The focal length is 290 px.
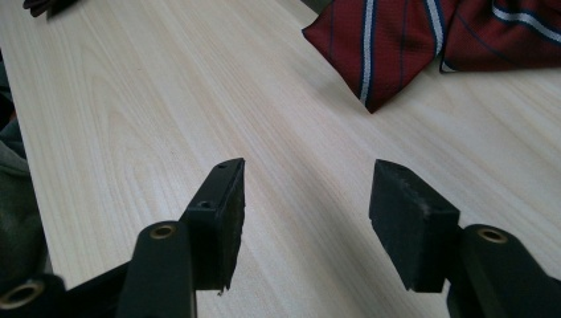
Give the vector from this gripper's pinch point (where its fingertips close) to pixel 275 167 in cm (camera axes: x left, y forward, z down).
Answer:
(1.1, 5.2, -0.2)

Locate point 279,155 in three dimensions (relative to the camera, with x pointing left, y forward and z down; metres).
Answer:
(0.000, 0.167, -0.002)

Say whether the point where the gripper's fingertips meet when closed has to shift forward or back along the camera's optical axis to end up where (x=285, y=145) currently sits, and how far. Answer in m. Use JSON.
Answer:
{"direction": "forward", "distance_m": 0.056}

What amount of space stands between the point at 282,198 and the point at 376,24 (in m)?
0.105

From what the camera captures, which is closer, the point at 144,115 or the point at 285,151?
the point at 285,151

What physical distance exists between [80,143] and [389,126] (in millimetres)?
207

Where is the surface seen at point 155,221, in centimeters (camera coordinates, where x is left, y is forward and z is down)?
(7.3, 16.7, 3.7)

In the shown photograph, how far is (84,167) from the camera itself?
19.3cm

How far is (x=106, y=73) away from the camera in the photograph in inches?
8.76

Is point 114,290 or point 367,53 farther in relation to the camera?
point 367,53

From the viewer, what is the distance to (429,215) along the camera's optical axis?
0.224ft

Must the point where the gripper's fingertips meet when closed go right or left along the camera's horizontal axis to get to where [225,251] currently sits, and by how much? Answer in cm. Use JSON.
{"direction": "left", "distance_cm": 2.3}

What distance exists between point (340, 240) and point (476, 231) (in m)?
0.082

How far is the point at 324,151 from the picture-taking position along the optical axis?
162 millimetres

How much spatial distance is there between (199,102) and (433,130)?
0.472ft

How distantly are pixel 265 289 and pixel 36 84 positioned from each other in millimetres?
250

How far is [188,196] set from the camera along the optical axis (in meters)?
0.169

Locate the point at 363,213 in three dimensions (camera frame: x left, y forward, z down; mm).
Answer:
(-42, 146, 28)

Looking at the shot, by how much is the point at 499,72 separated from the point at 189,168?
18.6 centimetres

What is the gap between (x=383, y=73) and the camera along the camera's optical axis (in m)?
0.153

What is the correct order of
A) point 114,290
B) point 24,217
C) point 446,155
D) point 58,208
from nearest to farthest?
point 114,290 < point 446,155 < point 58,208 < point 24,217

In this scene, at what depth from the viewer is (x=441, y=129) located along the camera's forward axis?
0.154m

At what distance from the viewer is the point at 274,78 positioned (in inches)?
7.38

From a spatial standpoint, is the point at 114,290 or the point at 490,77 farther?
the point at 490,77

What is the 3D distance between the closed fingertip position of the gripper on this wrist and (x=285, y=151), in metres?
0.056

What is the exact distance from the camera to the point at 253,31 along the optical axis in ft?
0.677

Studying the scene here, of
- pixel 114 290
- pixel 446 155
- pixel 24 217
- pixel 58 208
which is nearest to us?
pixel 114 290
